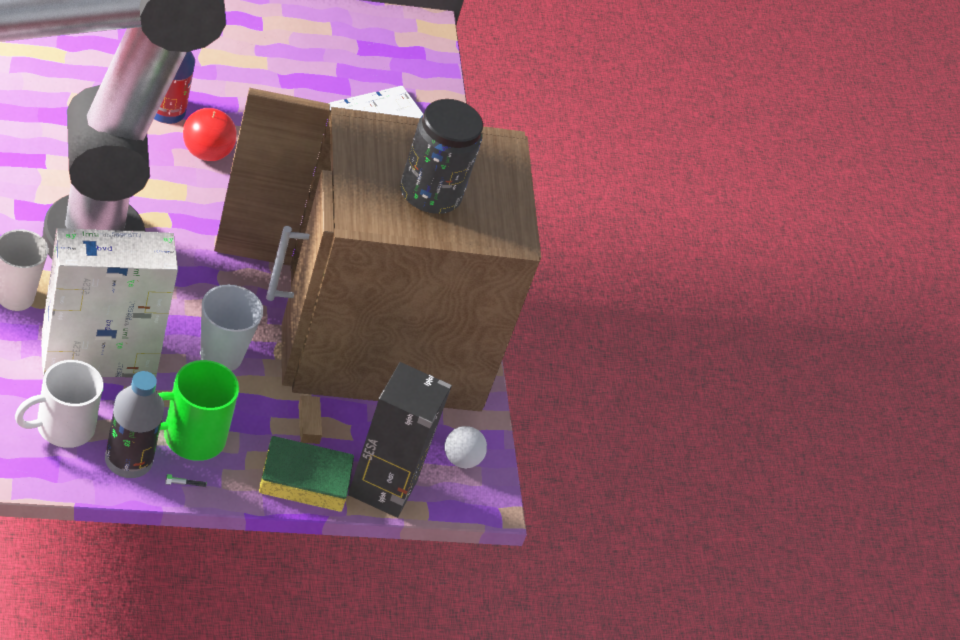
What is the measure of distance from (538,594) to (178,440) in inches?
42.13

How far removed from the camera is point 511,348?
4.082 meters

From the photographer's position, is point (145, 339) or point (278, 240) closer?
point (145, 339)

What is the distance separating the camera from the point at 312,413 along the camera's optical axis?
2.919 meters

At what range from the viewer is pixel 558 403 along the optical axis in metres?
4.019

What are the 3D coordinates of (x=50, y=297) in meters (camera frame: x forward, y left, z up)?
(2.810, 0.557, 0.029)

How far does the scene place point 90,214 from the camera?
2.954 m

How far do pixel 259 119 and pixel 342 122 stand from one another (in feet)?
0.380

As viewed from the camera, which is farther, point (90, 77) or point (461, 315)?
point (90, 77)

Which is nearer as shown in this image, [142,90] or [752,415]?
[142,90]

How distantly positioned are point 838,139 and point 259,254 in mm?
1979

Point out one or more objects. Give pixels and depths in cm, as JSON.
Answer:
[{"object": "box", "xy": [399, 439], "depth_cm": 275.6}, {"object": "cup", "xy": [20, 267], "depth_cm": 286.0}]

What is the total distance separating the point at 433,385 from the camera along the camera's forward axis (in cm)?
275.3

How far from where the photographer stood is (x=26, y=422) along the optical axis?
2781 millimetres

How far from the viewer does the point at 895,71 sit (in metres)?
4.923

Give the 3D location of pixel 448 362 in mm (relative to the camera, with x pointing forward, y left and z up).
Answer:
(2933, 43, -57)

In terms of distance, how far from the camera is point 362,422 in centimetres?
295.5

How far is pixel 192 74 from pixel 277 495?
28.04 inches
